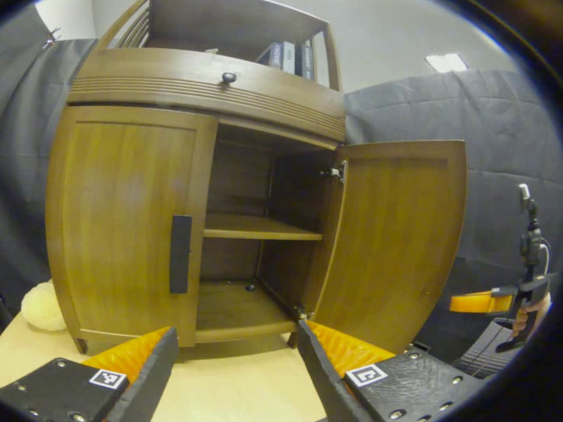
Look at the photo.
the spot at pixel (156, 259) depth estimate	0.335 m
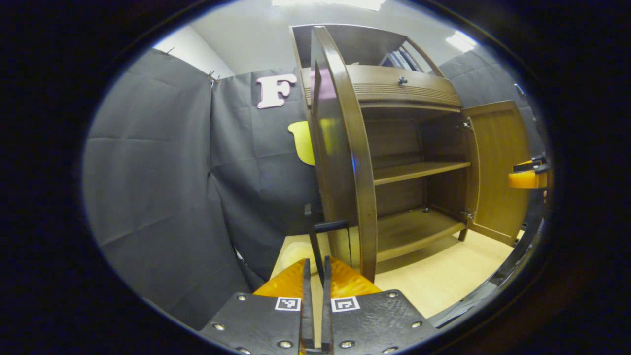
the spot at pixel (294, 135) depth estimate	0.880 m
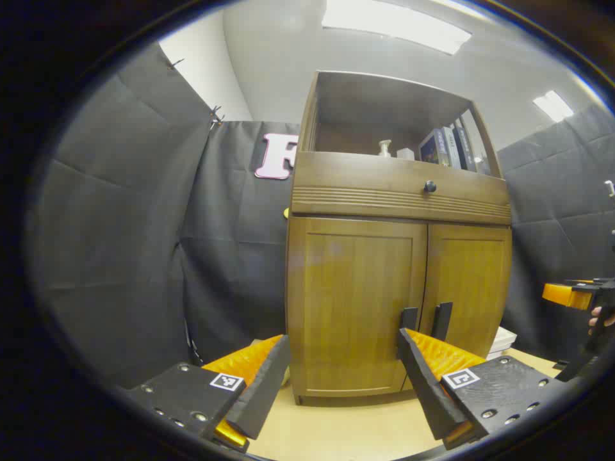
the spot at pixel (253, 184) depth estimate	0.993 m
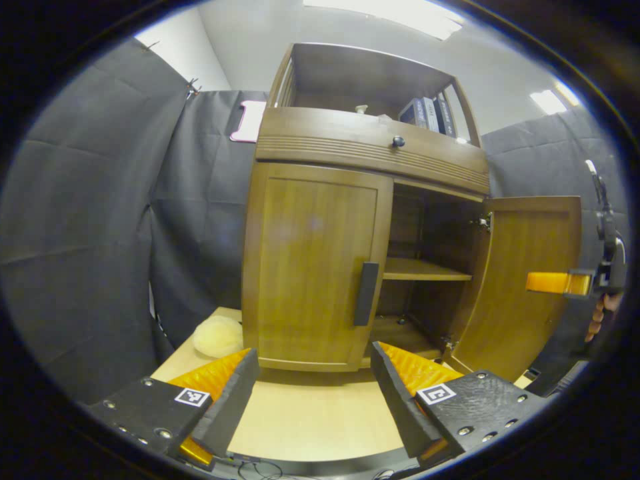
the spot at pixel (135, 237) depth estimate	0.625 m
